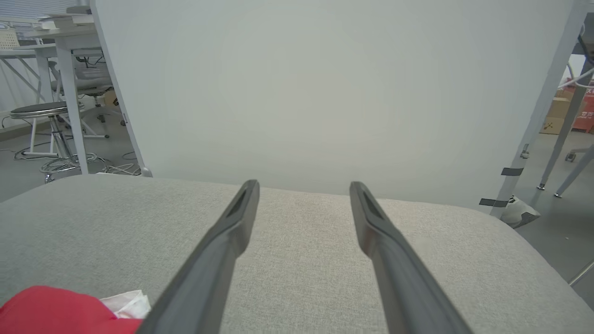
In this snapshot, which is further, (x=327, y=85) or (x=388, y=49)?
(x=327, y=85)

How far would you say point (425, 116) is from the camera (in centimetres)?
55.2

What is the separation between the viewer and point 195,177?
0.852 metres

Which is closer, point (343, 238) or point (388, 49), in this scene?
point (343, 238)

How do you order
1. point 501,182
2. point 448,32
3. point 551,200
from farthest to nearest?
point 551,200 > point 501,182 > point 448,32

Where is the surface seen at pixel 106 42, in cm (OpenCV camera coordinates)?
(-61.4, -39.9, 70.9)

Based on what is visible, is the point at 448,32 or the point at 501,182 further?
the point at 501,182

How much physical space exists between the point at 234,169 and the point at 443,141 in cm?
62.6

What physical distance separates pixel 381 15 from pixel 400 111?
0.724 feet

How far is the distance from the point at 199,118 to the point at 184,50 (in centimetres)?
20.1

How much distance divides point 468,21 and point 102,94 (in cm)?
339.4

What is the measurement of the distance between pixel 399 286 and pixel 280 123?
62.8 cm

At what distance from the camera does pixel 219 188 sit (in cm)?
51.1

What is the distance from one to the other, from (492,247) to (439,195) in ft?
0.963

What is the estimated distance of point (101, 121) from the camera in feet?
8.713

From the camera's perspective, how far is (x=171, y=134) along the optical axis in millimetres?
798

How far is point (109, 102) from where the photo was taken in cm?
258.9

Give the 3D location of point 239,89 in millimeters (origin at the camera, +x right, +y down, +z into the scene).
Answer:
(-164, -221, 655)

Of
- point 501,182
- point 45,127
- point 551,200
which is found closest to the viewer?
point 501,182

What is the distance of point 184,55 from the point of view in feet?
2.157

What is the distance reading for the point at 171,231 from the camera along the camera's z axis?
367mm

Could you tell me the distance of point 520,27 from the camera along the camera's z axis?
43.2 centimetres

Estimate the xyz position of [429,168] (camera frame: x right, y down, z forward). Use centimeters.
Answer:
(35.2, 0.6, 60.3)
